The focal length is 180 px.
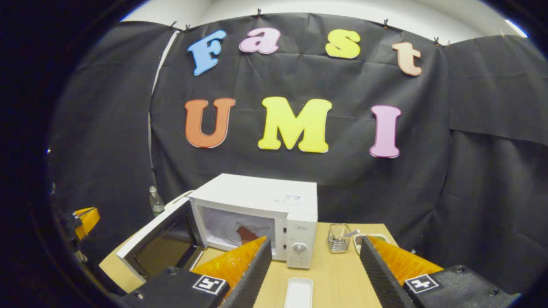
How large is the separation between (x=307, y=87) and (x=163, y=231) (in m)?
0.91

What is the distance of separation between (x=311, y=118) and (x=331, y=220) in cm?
63.3

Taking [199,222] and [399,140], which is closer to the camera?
[199,222]

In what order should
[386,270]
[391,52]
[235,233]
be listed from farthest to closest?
[391,52] > [235,233] > [386,270]

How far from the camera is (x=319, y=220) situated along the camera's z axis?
0.89 meters

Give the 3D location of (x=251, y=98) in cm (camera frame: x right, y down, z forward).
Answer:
(-13.1, -33.6, 92.4)

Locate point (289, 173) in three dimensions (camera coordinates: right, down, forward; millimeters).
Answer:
(78, 115, 910)

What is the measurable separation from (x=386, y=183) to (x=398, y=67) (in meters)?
0.77

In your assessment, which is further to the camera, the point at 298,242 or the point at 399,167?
the point at 399,167

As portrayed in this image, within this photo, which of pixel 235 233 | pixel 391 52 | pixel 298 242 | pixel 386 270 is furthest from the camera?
pixel 391 52

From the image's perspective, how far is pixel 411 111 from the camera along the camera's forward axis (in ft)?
2.36

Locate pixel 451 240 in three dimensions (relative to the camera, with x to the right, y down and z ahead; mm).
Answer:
(969, 538, 502)

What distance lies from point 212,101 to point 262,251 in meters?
0.98

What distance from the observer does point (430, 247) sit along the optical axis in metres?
0.65

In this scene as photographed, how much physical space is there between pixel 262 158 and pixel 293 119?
27.7 centimetres

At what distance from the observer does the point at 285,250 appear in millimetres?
467

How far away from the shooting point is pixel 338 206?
86.4cm

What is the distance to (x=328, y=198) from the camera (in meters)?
0.87

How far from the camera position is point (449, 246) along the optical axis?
500 millimetres

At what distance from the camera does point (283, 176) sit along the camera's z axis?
3.006ft

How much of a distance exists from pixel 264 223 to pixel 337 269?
0.33 metres

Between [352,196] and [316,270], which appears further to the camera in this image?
[352,196]

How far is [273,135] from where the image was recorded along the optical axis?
0.92m
